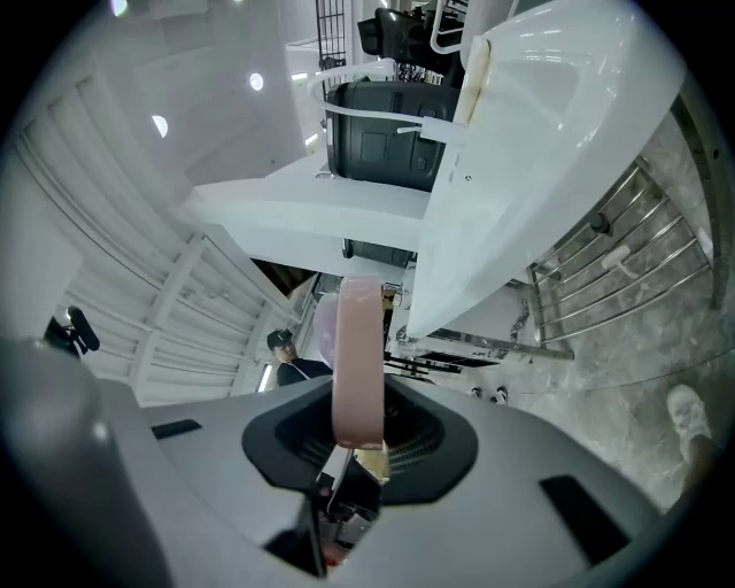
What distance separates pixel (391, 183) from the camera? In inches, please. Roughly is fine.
Approx. 33 inches
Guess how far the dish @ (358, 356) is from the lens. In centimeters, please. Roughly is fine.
Approx. 9 centimeters
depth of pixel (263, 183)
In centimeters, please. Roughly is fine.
Approx. 86 centimeters
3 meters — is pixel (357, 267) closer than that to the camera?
Yep
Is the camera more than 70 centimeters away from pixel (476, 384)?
Yep
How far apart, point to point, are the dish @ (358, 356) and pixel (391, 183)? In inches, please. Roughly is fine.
Approx. 39 inches
